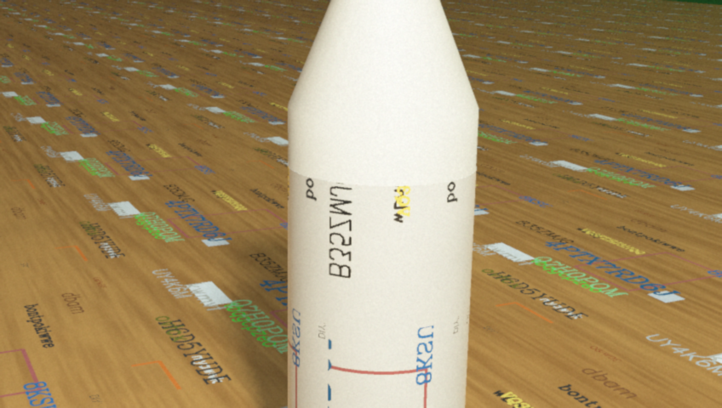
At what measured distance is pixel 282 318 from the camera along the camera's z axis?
1.444ft

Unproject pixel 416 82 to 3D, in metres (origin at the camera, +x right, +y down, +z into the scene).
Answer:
(0.014, -0.031, 0.258)

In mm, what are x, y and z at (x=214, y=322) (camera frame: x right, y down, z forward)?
(-63, 51, 434)

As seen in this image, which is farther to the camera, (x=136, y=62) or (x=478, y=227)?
(x=136, y=62)

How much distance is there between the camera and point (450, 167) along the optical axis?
10.43 inches

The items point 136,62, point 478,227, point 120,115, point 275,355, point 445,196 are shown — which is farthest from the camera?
point 136,62

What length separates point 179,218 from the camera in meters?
0.593

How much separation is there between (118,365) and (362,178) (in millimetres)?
174

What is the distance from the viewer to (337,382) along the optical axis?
0.276 meters

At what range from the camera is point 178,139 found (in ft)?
2.709

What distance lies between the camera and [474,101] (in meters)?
0.274

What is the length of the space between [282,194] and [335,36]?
0.396 metres

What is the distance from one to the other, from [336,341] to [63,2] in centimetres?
238.8

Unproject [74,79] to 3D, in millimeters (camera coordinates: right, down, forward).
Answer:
(-329, -143, 1162)

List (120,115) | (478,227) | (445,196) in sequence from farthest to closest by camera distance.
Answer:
1. (120,115)
2. (478,227)
3. (445,196)

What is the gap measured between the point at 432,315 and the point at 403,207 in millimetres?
32

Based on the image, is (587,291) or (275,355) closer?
(275,355)

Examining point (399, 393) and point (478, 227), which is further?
point (478, 227)

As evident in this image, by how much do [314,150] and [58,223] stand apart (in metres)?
0.355

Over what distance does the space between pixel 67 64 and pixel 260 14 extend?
0.953 meters

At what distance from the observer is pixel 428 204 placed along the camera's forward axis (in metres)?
0.263

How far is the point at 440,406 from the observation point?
0.925 ft

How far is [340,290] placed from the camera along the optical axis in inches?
10.58
